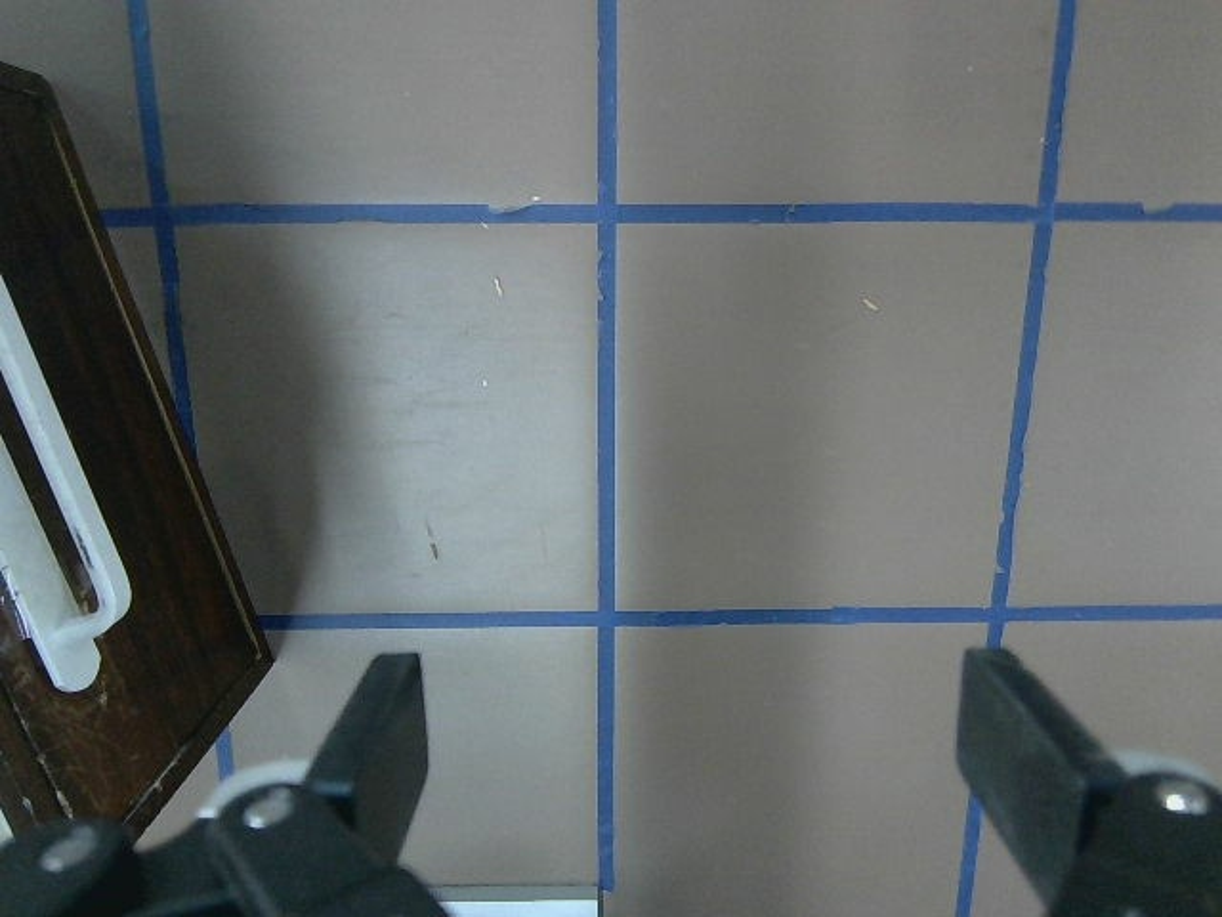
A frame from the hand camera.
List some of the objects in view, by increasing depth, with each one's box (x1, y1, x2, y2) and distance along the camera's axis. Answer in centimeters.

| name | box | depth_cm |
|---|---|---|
| white plastic handle | [0, 279, 132, 692] | 35.7 |
| dark brown wooden box | [0, 65, 271, 831] | 45.6 |

